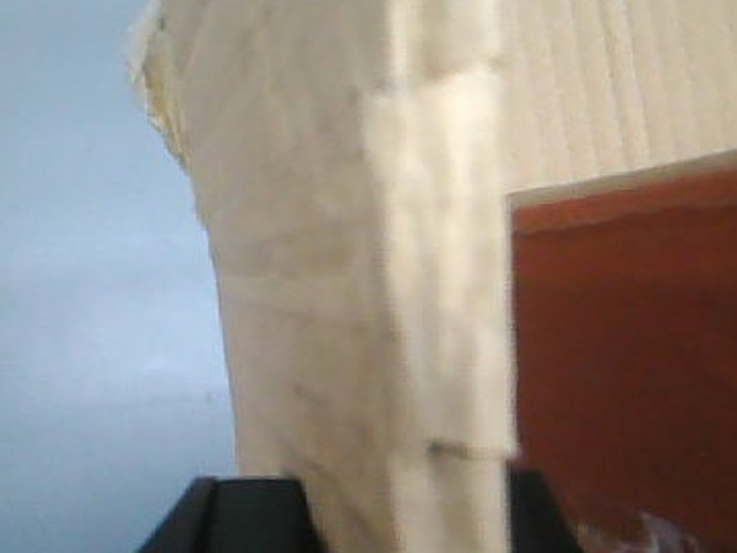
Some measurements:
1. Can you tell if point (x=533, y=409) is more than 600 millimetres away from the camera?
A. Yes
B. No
B
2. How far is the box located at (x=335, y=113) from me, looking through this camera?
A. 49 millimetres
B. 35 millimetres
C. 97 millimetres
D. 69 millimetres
C
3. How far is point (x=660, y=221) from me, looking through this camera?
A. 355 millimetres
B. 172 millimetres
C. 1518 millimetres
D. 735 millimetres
B
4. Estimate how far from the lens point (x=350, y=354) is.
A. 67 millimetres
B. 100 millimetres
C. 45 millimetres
B
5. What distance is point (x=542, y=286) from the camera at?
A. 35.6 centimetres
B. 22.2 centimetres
B
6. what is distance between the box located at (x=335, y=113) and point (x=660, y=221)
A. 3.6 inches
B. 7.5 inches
A
